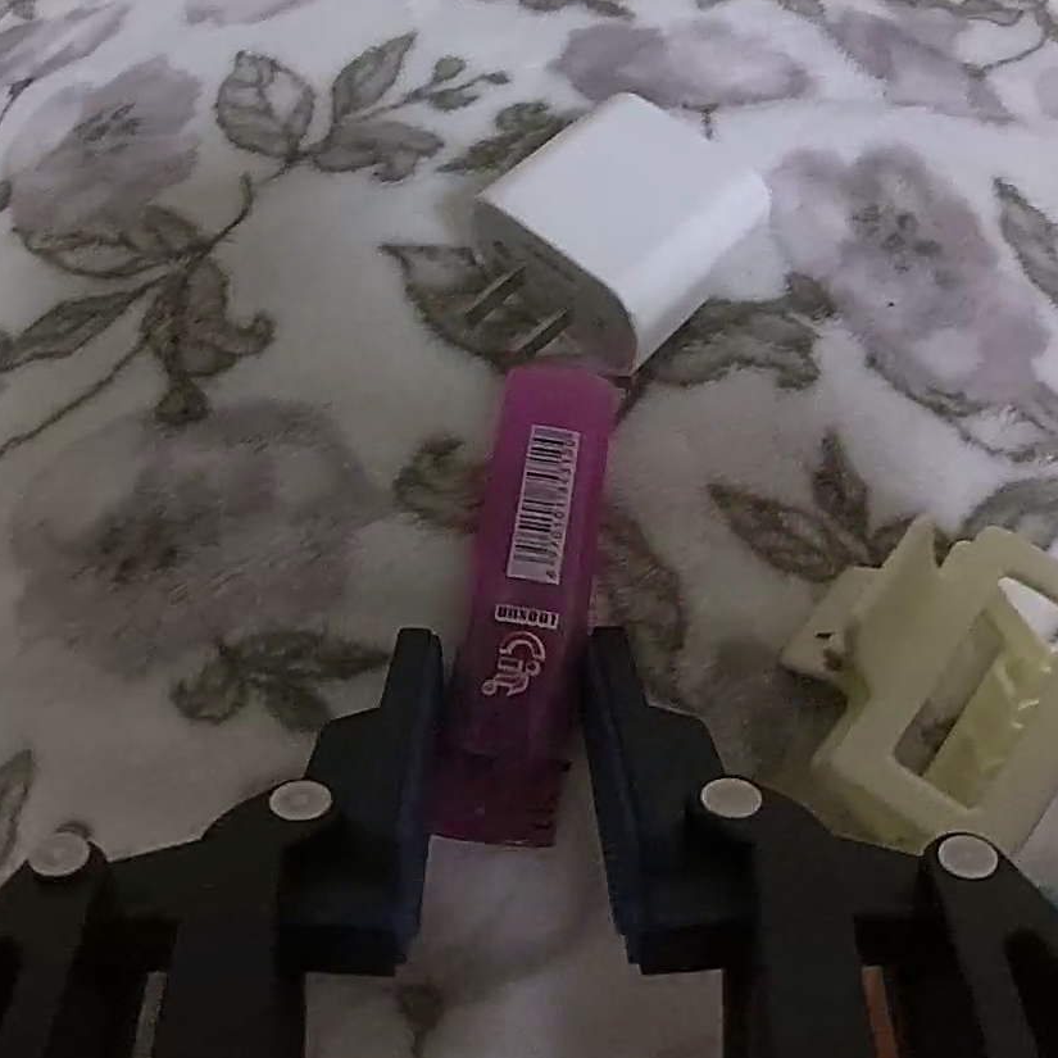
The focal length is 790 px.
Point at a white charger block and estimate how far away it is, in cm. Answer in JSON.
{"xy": [622, 219], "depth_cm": 13.3}
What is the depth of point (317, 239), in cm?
16.5
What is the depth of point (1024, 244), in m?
0.161
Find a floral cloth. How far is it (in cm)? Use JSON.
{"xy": [3, 417], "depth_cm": 15.0}
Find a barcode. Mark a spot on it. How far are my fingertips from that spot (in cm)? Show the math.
Where the fingertips would meet: pixel (500, 655), depth: about 13.1 cm
Barcode: pixel (552, 452), depth: about 12.9 cm
Ahead = object depth - fingertip depth = 12.9 - 13.1 = -0.2 cm
Right of the fingertips: about 0.8 cm
Down from the fingertips: about -3.4 cm
Distance = sqrt(ahead^2 + right^2 + down^2) = sqrt((-0.2)^2 + 0.8^2 + (-3.4)^2) = 3.5 cm
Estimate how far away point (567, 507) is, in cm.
12.6
